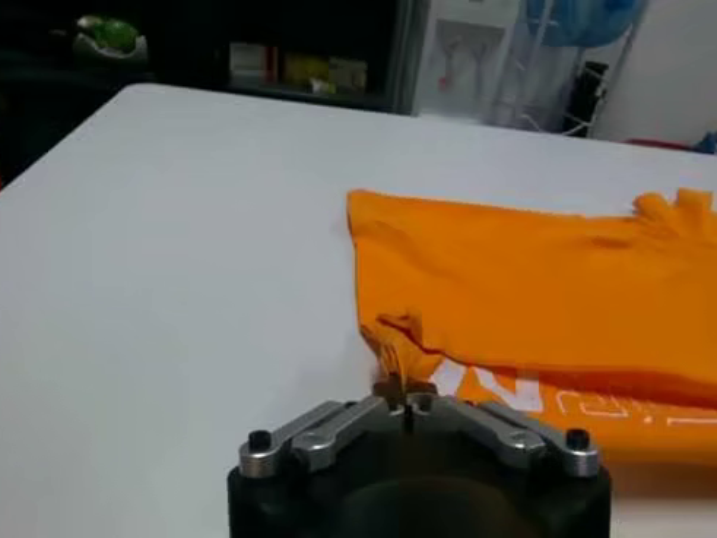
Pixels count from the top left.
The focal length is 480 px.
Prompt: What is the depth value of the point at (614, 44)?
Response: roughly 190.3 cm

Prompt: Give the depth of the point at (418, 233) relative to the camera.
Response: roughly 41.4 cm

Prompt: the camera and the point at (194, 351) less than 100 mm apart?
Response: nope

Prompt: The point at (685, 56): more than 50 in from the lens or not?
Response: yep

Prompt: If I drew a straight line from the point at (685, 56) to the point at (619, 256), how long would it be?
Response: roughly 215.8 cm

